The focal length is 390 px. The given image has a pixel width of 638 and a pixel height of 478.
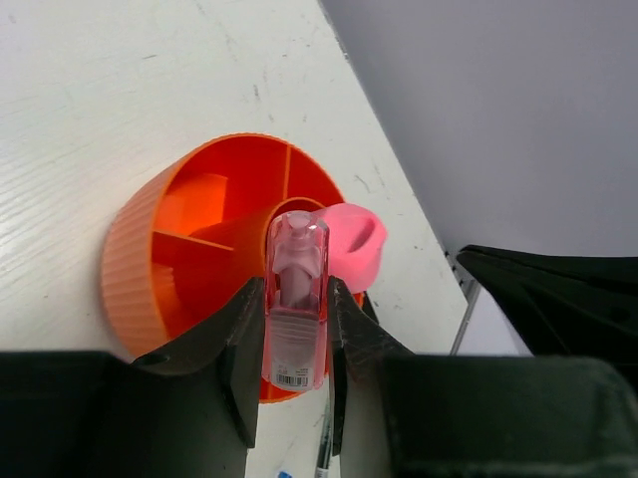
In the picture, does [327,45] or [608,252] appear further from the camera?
[608,252]

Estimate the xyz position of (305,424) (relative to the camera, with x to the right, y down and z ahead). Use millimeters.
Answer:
(-5, 155, 332)

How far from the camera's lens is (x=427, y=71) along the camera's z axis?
1.584 ft

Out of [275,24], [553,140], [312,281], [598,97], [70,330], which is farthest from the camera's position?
[553,140]

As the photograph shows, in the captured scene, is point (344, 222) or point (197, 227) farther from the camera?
point (197, 227)

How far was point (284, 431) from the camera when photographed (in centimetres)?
31.7

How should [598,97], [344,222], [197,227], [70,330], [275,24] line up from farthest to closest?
[598,97] > [275,24] > [197,227] > [70,330] > [344,222]

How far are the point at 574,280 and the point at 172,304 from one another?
22.2cm

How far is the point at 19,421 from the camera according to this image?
31mm

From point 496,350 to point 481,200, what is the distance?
0.254m

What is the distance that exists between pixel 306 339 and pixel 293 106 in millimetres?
293

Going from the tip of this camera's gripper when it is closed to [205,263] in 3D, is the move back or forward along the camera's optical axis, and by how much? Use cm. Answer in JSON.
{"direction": "forward", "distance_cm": 6.2}

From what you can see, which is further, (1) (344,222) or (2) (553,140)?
(2) (553,140)

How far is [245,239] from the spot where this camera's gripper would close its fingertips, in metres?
0.055

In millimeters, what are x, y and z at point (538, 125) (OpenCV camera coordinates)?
(269, -138, 458)

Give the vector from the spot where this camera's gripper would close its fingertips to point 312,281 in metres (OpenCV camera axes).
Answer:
(0.006, -0.003, -0.007)

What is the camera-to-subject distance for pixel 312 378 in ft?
0.517

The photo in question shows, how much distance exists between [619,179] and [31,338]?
57.9 cm

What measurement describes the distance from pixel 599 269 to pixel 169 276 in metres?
0.233

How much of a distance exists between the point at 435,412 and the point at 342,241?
0.446ft

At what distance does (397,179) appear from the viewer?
0.502 m

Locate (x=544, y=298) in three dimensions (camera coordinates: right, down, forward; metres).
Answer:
(0.117, 0.028, 0.194)

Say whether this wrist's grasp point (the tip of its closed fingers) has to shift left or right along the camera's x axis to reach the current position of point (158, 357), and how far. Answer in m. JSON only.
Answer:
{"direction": "left", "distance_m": 0.024}

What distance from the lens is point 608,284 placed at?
0.181 meters

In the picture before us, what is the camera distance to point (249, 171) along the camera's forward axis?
0.253m

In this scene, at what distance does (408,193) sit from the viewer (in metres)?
0.517

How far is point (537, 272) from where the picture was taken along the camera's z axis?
7.83 inches
